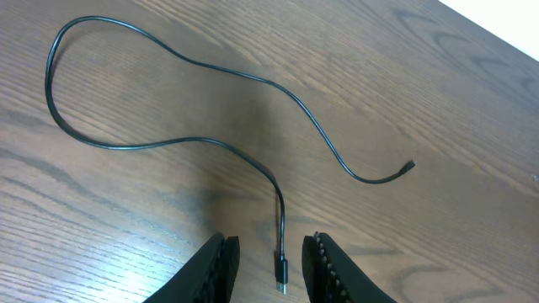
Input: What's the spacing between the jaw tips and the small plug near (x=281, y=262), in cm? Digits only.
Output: 25.8
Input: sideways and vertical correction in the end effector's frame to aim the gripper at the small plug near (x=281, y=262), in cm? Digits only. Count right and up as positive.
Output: [1.3, -19.5]
